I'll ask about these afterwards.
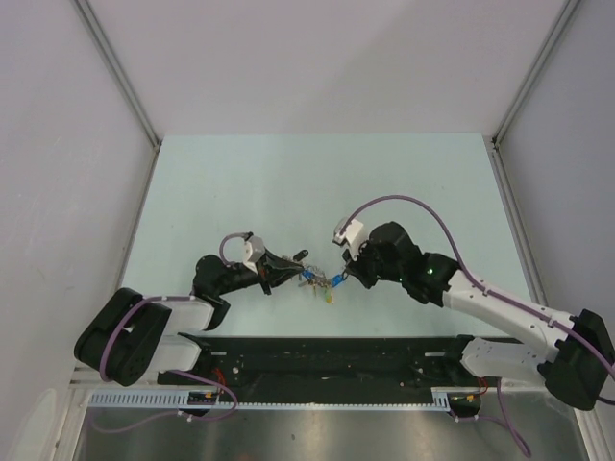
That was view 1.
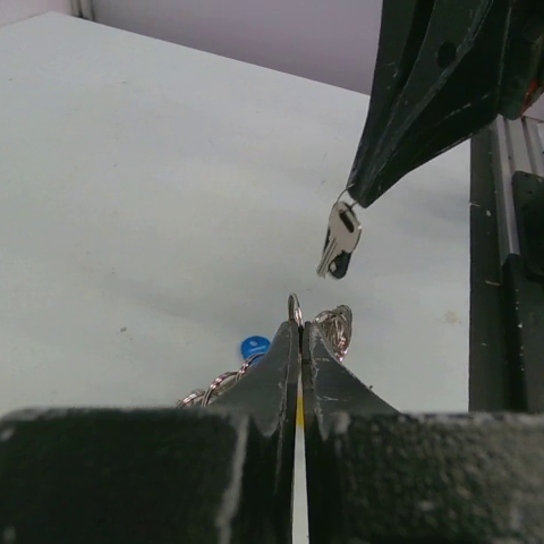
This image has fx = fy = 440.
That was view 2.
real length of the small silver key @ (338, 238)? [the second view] 4.2 cm
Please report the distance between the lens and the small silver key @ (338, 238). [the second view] 23.5 cm
